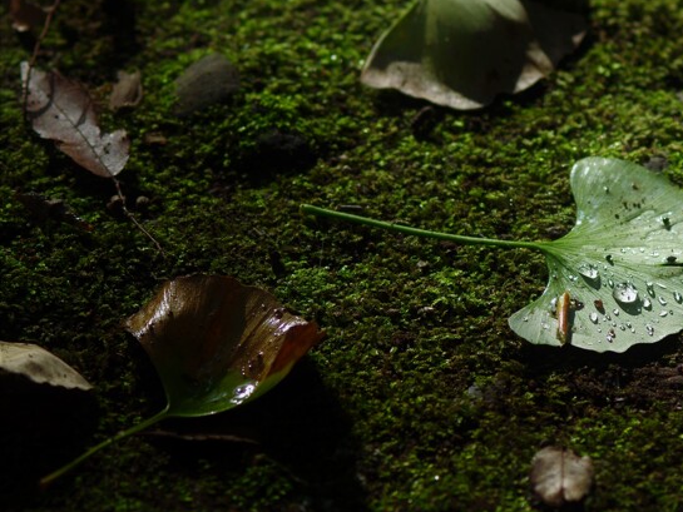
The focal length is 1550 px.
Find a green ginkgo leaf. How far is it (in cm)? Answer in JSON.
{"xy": [612, 261], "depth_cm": 37.3}
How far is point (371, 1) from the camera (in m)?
0.44
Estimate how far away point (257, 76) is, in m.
0.42
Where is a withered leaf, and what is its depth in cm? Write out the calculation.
Position in the image: (219, 342)
Edge pixels: (124, 327), (317, 342)
Span in the image = sqrt((317 - 124)**2 + (342 - 327)**2) = 194 px
Real span ~ 4.5 cm
Depth = focal length * real span / span in the image = 1550 * 4.5 / 194 = 36.0 cm
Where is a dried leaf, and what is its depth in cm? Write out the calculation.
Position in the image: (470, 44)
Edge pixels: (367, 59), (585, 28)
Span in the image = sqrt((585 - 367)**2 + (59 - 28)**2) = 220 px
Real span ~ 5.9 cm
Depth = focal length * real span / span in the image = 1550 * 5.9 / 220 = 41.6 cm
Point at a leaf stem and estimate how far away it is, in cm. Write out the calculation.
Position in the image: (422, 229)
Edge pixels: (302, 207), (540, 250)
Span in the image = sqrt((540 - 302)**2 + (250 - 207)**2) = 242 px
Real span ~ 5.9 cm
Depth = focal length * real span / span in the image = 1550 * 5.9 / 242 = 37.8 cm
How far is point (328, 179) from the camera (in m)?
0.40
